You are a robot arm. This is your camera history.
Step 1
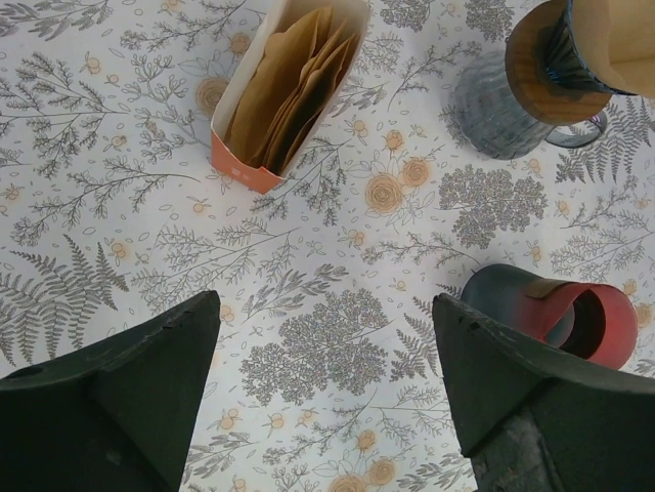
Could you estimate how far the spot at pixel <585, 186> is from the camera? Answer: 0.453 m.
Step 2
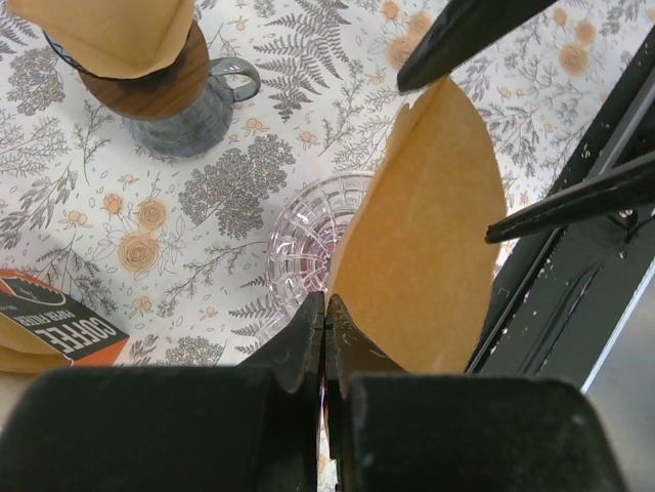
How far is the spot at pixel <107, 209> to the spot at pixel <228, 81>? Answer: roughly 0.184 m
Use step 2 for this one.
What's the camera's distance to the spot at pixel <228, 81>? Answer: That's 0.427 m.
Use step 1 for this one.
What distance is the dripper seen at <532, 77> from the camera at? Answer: 0.314 m, roughly.
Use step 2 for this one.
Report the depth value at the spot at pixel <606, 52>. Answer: About 0.503 m.
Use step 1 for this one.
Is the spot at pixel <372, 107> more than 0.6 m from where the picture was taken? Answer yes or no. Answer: no
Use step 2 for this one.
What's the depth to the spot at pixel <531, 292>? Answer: I'd say 0.468 m.
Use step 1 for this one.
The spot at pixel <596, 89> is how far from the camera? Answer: 0.286 m, roughly.
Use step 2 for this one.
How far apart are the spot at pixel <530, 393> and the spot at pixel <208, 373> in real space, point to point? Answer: The distance is about 0.027 m.
